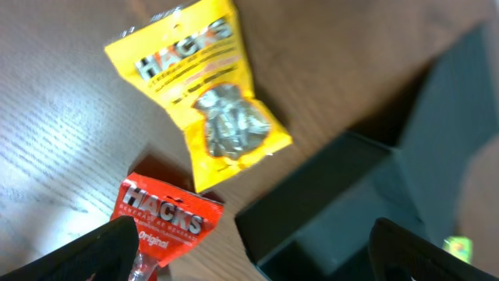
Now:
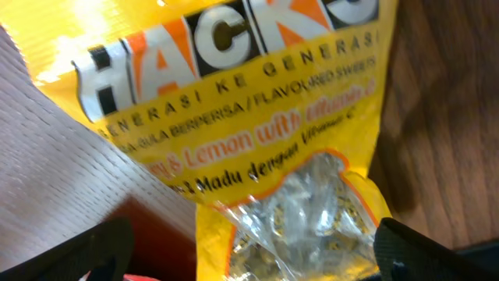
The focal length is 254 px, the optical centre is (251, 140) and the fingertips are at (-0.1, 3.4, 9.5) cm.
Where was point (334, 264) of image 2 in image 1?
[257, 144]
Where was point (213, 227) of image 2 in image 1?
[195, 134]
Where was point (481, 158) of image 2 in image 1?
[305, 89]
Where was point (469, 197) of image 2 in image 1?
[312, 110]
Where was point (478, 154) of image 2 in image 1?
[303, 86]
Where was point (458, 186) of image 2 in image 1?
[303, 105]
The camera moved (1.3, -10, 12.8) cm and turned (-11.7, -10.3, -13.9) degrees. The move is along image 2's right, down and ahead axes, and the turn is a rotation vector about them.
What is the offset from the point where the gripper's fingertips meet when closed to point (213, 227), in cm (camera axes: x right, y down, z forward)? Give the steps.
In image 1: (195, 134)
Lens distortion: small
With the camera's turn undone = (195, 134) rotated by (11.7, 10.3, 13.9) degrees = (250, 74)
Shift in y = 74 - 227 = -153 px
Pixels from centre = 74 - 140 = -66 px
Depth = (focal length · move down - pixels from centre · move ahead) / shift = (254 · (-10) - (-66) · 12.8) / (-153) = (-2540 - (-844.8)) / (-153) = -1695.2 / (-153) = 11.1 cm
Right of the camera = (x - centre x) · depth / focal length = (213 - 251) · 11.1 / 254 = -1.7 cm
Down from the camera = (y - centre y) · depth / focal length = (227 - 140) · 11.1 / 254 = 3.8 cm
Offset = (right, down, depth) - fingertips = (-1.7, 3.8, 11.1) - (-0.1, 3.4, 9.5) = (-1.6, 0.4, 1.6) cm
Between the fingers? maybe
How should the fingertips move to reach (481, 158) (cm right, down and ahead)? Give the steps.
In image 1: (305, 89)
Lens distortion: small
With the camera's turn undone = (305, 89) rotated by (11.7, 10.3, 13.9) degrees = (379, 50)
Shift in y = 50 - 158 = -108 px
Pixels from centre = 50 - 140 = -90 px
Depth = (focal length · move down - pixels from centre · move ahead) / shift = (254 · (-10) - (-90) · 12.8) / (-108) = (-2540 - (-1152)) / (-108) = -1388 / (-108) = 12.9 cm
Right of the camera = (x - centre x) · depth / focal length = (481 - 251) · 12.9 / 254 = 11.7 cm
Down from the camera = (y - centre y) · depth / focal length = (158 - 140) · 12.9 / 254 = 0.9 cm
Offset = (right, down, depth) - fingertips = (11.7, 0.9, 12.9) - (-0.1, 3.4, 9.5) = (11.8, -2.5, 3.4) cm
Between the fingers? no
